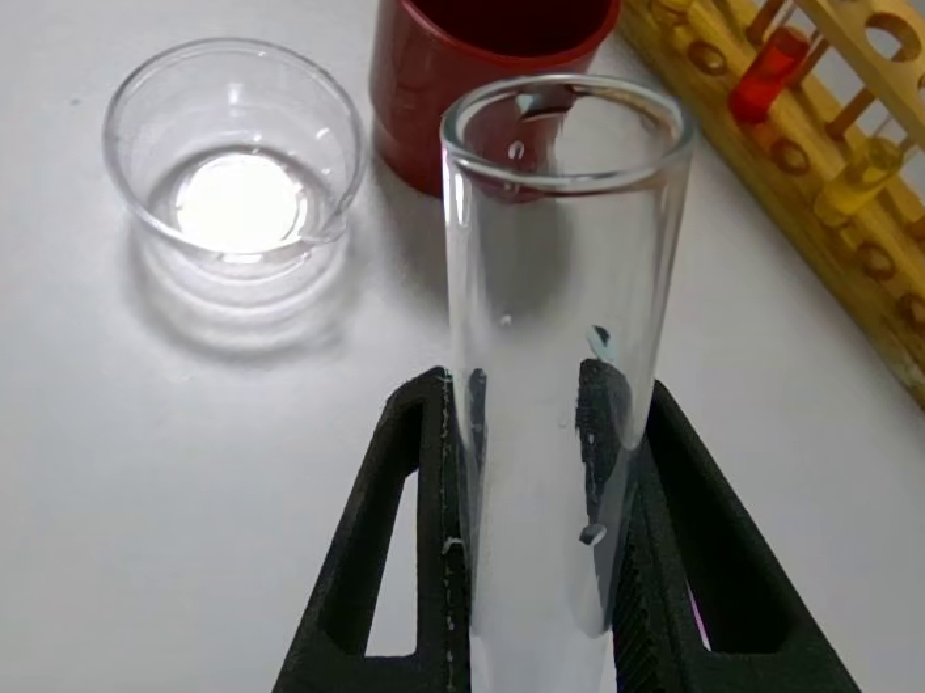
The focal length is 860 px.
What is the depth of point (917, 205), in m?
0.38
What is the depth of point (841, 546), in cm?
33.6
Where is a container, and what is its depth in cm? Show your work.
Pixel: (130, 198)
Edge pixels: (168, 49), (310, 253)
Span in the image = sqrt((310 - 168)^2 + (253 - 49)^2) = 249 px
Real span: about 8.8 cm
Distance = focal length * real span / span in the image = 860 * 8.8 / 249 = 30.4 cm
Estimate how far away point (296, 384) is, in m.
0.31
